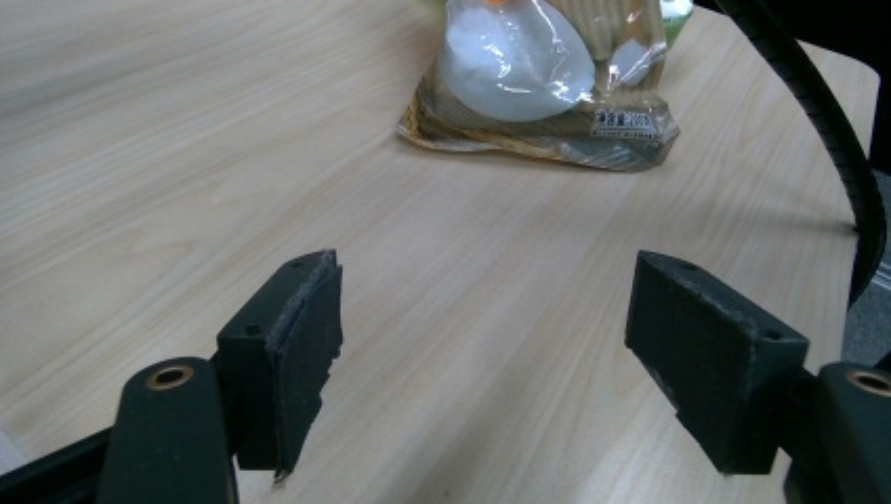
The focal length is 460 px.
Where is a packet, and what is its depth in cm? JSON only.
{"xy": [551, 66], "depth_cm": 23.1}
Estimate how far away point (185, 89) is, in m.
0.254
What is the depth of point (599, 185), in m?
0.236
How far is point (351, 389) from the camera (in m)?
0.157
